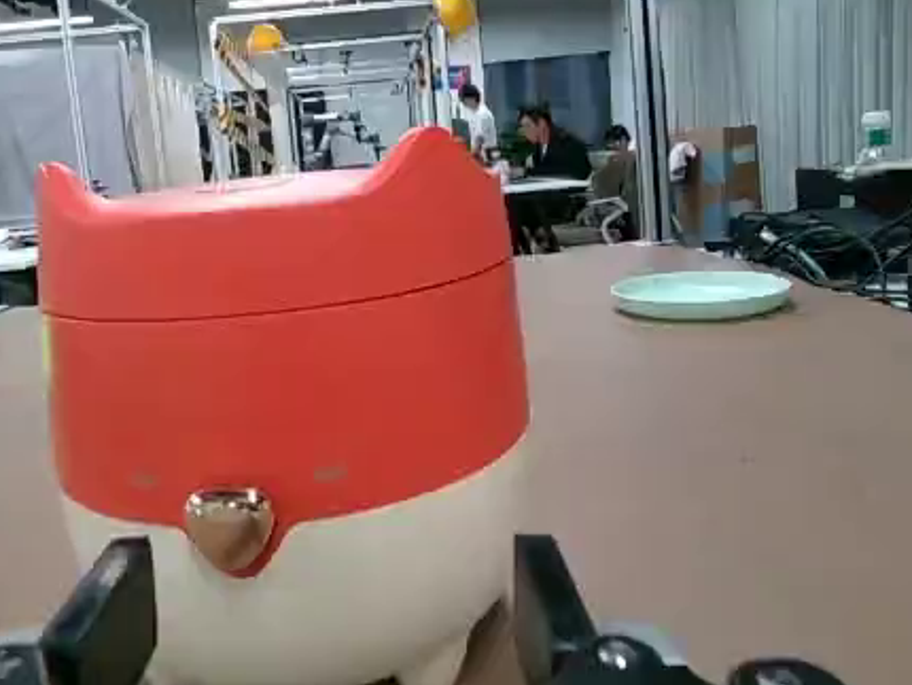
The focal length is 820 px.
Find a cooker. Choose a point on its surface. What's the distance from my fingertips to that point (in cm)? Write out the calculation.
Where the fingertips would meet: pixel (339, 554), depth ≈ 15.6 cm
Cooker: pixel (342, 414), depth ≈ 23.9 cm
Ahead = object depth - fingertip depth = 23.9 - 15.6 = 8.3 cm
Right of the fingertips ≈ -0.4 cm
Down from the fingertips ≈ -1.2 cm
Total distance = √(ahead² + right² + down²) = √(8.3² + (-0.4)² + (-1.2)²) = 8.4 cm
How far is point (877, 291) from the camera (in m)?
0.859
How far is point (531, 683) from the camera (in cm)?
12.9
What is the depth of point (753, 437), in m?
0.500
